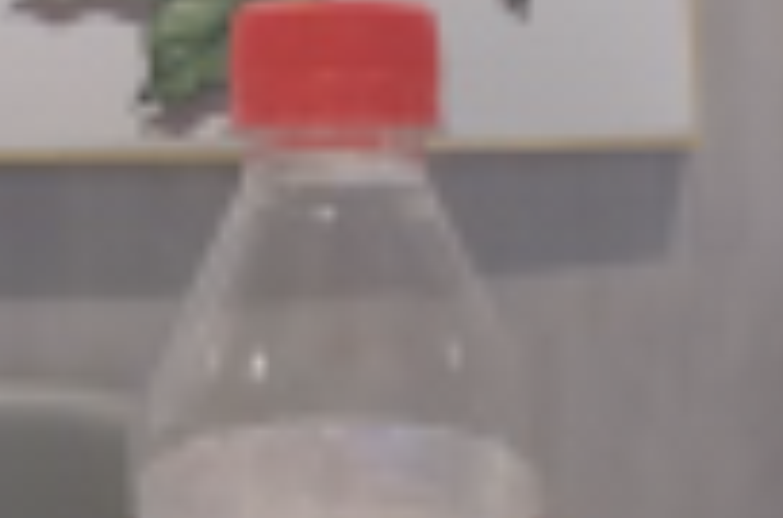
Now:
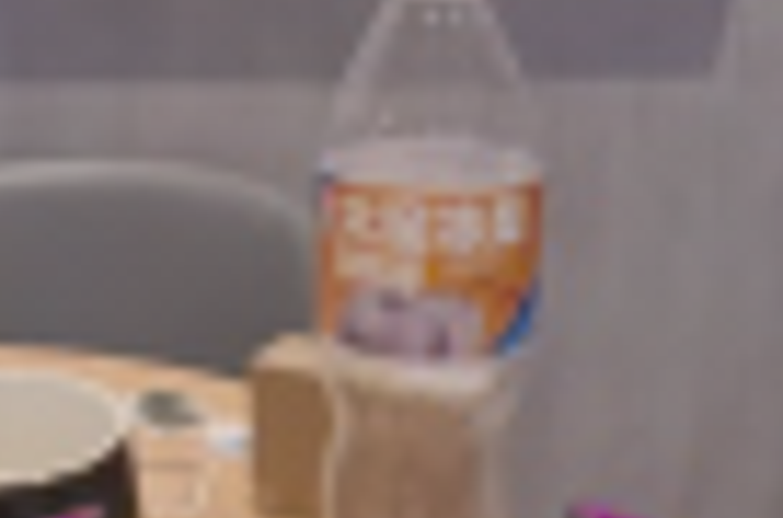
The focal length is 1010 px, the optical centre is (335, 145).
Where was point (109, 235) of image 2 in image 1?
[6, 469]
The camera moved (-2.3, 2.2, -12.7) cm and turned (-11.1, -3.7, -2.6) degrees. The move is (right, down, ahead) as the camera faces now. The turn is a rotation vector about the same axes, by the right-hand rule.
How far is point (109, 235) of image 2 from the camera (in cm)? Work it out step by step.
Same point in image 1: (6, 469)
Lens distortion: too large to triangulate
Estimated depth ~ 121.1 cm
